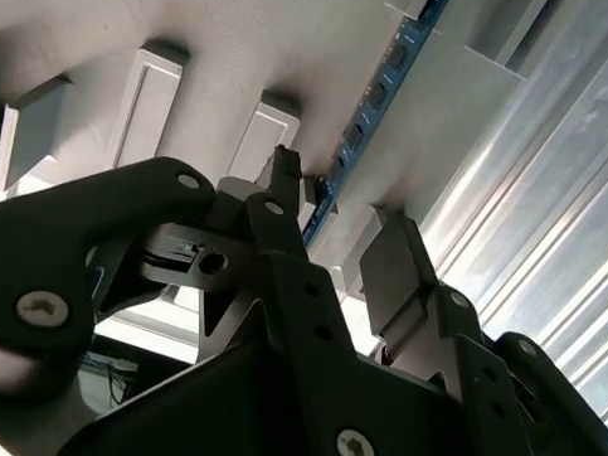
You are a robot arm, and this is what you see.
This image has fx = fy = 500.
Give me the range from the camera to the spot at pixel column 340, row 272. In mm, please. 243 mm from the camera.
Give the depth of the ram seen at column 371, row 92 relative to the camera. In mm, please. Close to 194 mm.
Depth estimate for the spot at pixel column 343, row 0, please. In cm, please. 18.3 cm from the camera.
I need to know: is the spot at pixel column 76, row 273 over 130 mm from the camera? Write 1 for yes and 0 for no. 0
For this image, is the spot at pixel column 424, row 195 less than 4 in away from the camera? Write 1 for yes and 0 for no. 0
